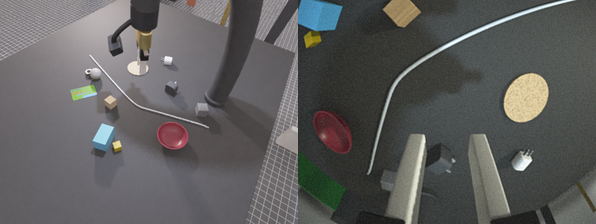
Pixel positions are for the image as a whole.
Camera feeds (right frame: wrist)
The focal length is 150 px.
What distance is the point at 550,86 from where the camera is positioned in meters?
0.20

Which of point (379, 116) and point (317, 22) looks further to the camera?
point (379, 116)

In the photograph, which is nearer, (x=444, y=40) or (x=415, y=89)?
(x=444, y=40)

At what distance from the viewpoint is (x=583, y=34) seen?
153 mm

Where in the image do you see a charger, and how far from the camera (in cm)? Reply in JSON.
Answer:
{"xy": [439, 160], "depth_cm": 22.0}

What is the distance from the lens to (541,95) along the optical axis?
208mm

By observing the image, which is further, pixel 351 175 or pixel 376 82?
pixel 351 175

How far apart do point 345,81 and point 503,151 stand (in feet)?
1.03

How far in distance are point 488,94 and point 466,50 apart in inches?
2.86

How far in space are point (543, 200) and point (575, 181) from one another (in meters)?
0.16

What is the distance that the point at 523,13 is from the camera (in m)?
0.15

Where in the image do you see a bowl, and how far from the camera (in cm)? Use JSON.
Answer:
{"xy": [333, 131], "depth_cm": 24.0}

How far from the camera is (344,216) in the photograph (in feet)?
2.61

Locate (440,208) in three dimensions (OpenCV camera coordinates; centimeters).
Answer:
(-2.2, 29.8, 38.6)

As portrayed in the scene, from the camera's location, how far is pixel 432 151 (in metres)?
0.25

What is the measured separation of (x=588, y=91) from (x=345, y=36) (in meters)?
0.46

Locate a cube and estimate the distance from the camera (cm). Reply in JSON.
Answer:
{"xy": [401, 10], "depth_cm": 12.8}

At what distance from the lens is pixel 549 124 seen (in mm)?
242

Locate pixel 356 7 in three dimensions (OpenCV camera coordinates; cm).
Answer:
(-13.2, -14.5, 14.2)

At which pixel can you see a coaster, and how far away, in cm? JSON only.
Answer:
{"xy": [525, 97], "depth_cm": 20.9}

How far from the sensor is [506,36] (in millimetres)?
169
